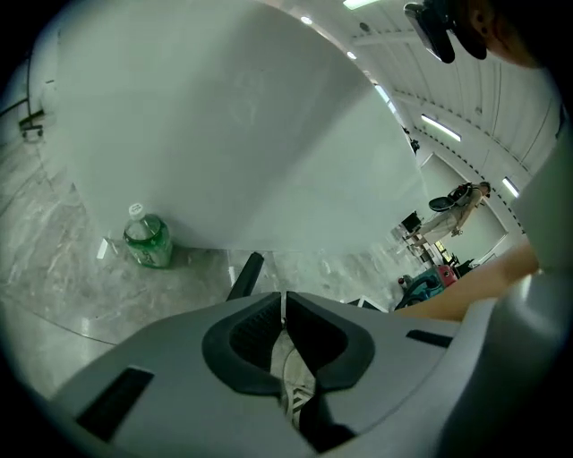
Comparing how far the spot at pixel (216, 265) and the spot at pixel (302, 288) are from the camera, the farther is the spot at pixel (302, 288).
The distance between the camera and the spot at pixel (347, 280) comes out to 65.1 cm.
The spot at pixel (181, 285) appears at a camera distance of 29.5 cm.
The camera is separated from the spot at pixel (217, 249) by 42.1 cm.
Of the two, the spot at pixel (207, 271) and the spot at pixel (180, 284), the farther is the spot at pixel (207, 271).
